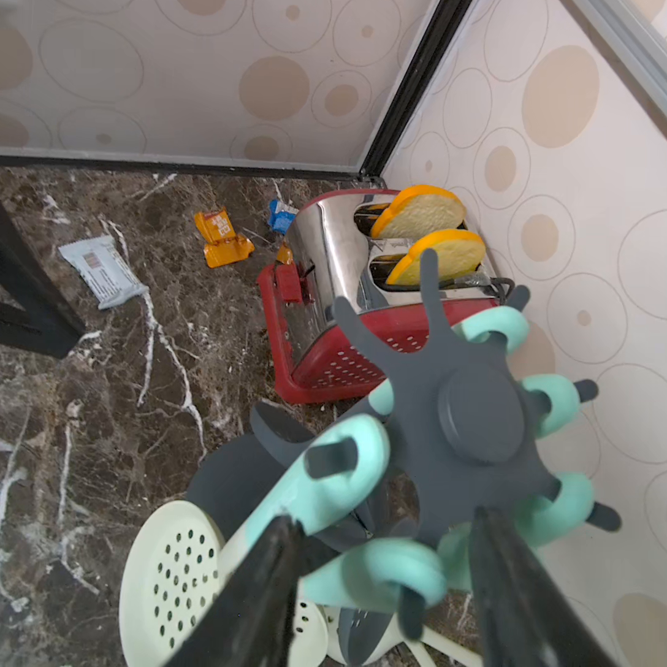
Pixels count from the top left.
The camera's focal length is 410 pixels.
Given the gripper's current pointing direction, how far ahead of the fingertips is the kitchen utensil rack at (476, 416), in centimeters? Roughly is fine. 3
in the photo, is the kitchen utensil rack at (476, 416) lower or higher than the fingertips higher
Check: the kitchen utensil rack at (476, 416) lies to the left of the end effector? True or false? false
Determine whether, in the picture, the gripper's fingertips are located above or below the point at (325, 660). above
